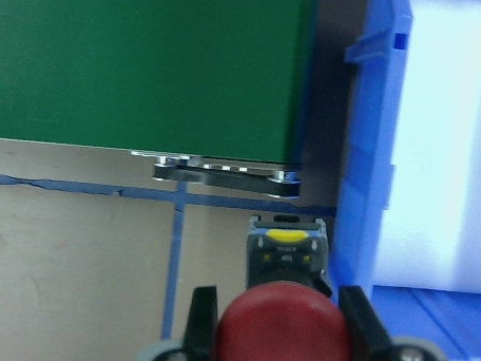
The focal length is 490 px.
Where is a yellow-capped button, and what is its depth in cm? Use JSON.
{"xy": [283, 235], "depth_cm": 17.6}
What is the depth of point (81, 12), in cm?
37.6
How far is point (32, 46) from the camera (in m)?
0.377
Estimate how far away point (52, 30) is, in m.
0.377
